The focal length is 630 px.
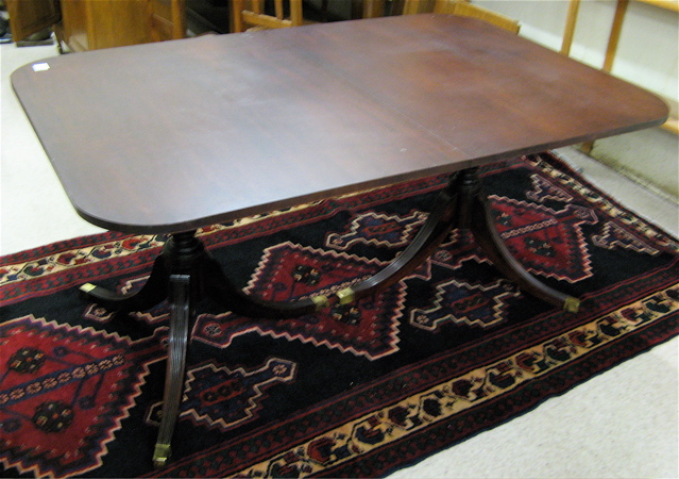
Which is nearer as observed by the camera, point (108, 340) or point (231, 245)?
point (108, 340)

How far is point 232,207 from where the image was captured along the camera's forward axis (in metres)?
1.14

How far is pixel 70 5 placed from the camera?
334cm

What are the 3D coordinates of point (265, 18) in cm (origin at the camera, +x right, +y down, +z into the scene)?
(-35, -104, 296)

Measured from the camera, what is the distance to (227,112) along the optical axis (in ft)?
4.79

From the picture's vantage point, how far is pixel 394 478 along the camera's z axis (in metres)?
1.52

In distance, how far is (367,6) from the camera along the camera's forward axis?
3180mm

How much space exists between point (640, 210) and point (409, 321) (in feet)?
4.15

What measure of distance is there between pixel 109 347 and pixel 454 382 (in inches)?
38.7

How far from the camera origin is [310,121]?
1.45 m

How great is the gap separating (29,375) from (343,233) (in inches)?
44.1

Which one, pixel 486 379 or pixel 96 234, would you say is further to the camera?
pixel 96 234

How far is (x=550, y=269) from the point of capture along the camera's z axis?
7.18 feet

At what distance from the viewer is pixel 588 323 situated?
1985 mm

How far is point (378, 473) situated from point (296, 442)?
0.22 m

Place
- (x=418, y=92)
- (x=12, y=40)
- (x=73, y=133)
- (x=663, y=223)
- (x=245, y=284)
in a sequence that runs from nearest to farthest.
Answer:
(x=73, y=133), (x=418, y=92), (x=245, y=284), (x=663, y=223), (x=12, y=40)

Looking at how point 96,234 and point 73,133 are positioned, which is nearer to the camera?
point 73,133

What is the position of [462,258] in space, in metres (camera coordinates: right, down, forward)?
(0.44, 0.07, 2.23)

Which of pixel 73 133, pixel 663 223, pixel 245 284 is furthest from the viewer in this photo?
pixel 663 223

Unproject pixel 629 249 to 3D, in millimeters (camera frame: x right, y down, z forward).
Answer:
(1068, 37, 2305)

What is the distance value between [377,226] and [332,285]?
40 centimetres

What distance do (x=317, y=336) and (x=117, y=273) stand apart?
722 mm

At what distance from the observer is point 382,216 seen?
95.0 inches
